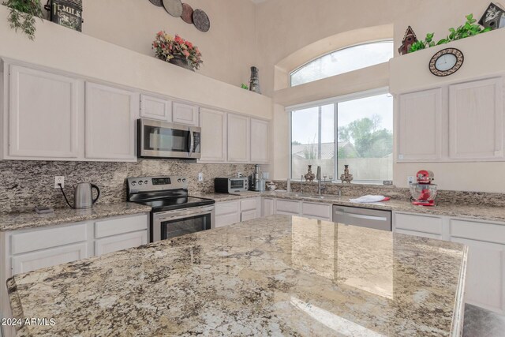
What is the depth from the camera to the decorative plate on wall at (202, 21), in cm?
395.1
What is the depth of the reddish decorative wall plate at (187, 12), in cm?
376.2
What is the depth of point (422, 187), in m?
2.707
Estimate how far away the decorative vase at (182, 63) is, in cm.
314.3
